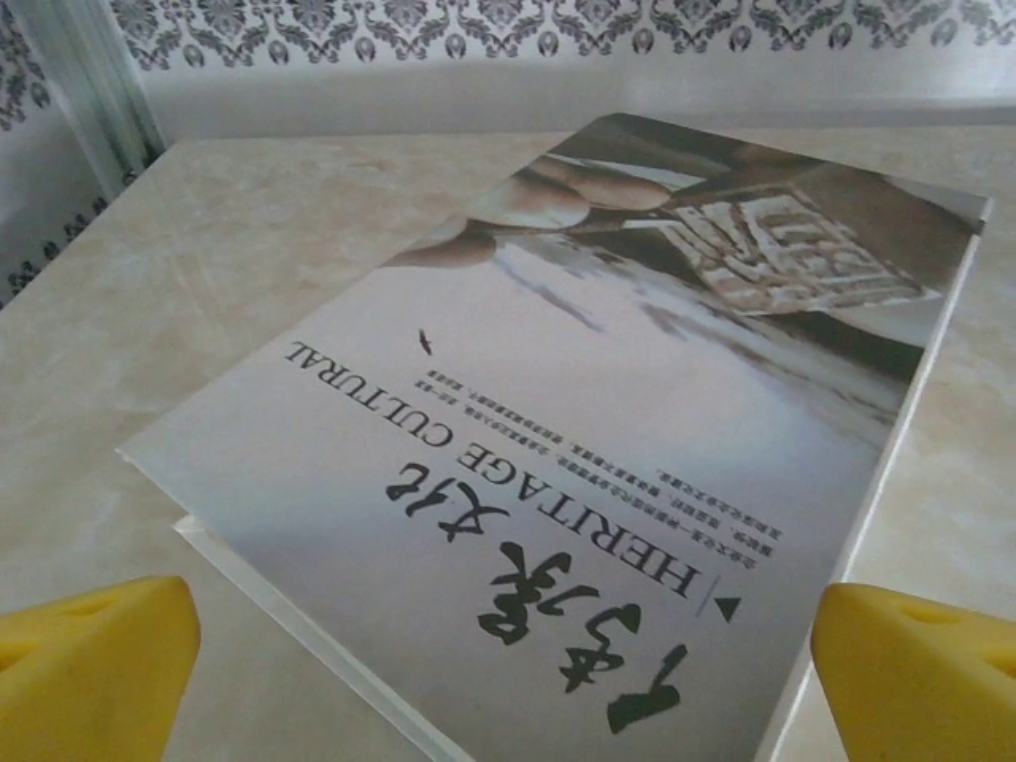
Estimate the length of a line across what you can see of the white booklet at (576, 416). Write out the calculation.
Real size ≈ 16.5 cm
Endpoints: (337, 300), (847, 547)
Apparent size = √((847 − 337)² + (547 − 300)²) = 567 px
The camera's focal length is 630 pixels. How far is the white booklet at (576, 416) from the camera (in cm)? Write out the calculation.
Depth = focal length × real size / apparent size = 630 × 16.5 / 567 = 18.3 cm
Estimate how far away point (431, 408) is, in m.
0.18
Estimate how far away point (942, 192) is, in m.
0.24
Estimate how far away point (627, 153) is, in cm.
28.0
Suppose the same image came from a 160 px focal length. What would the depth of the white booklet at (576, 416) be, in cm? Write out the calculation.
Depth = focal length × real size / apparent size = 160 × 16.5 / 567 = 4.7 cm
